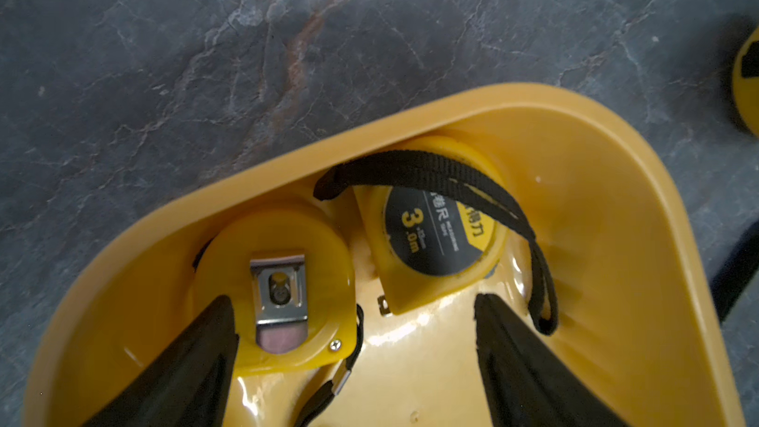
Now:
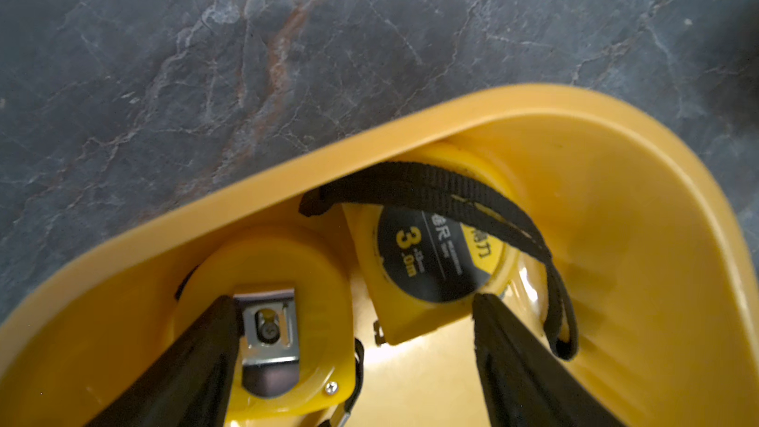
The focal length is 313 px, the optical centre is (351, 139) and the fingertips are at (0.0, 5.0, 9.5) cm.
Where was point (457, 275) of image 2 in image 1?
[454, 251]
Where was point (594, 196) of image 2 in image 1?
[570, 182]
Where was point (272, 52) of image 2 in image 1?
[291, 53]
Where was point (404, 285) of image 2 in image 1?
[407, 259]
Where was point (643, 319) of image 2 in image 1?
[611, 291]
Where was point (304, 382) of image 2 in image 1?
[312, 339]
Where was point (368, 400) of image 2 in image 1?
[368, 368]
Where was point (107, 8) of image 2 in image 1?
[142, 7]
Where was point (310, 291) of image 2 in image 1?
[318, 259]
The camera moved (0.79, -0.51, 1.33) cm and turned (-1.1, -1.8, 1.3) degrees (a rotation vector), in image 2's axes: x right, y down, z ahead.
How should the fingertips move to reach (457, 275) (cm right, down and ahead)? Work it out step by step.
In image 1: (454, 251)
Lens distortion: small
Without the rotation = (454, 251) rotated by (1.1, 1.8, -1.3) degrees = (467, 243)
Disparity in y = 243 - 275 = -32 px
Pixels from centre = 243 - 139 = 104 px
Depth = (focal length * move down - pixels from centre * move ahead) / disparity = (313 * (-0.51) - 104 * 1.33) / (-32) = (-159.63 - 138.32) / (-32) = -297.95 / (-32) = 9.3 cm
Right of the camera ≈ 3.2 cm
Down from the camera ≈ 3.8 cm
From the fingertips = (right, down, depth) - fingertips = (3.2, 3.8, 9.3) - (0.0, 5.0, 9.5) = (3.2, -1.2, -0.2) cm
Between the fingers? maybe
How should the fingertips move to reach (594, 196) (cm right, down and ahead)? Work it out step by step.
In image 1: (570, 182)
Lens distortion: small
Without the rotation = (570, 182) rotated by (1.1, 1.8, -1.3) degrees = (585, 172)
Disparity in y = 172 - 196 = -24 px
Pixels from centre = 172 - 139 = 33 px
Depth = (focal length * move down - pixels from centre * move ahead) / disparity = (313 * (-0.51) - 33 * 1.33) / (-24) = (-159.63 - 43.89) / (-24) = -203.52 / (-24) = 8.5 cm
Right of the camera = (x - centre x) * depth / focal length = (594 - 351) * 8.5 / 313 = 6.6 cm
Down from the camera = (y - centre y) * depth / focal length = (196 - 139) * 8.5 / 313 = 1.5 cm
From the fingertips = (right, down, depth) - fingertips = (6.6, 1.5, 8.5) - (0.0, 5.0, 9.5) = (6.6, -3.5, -1.0) cm
Between the fingers? no
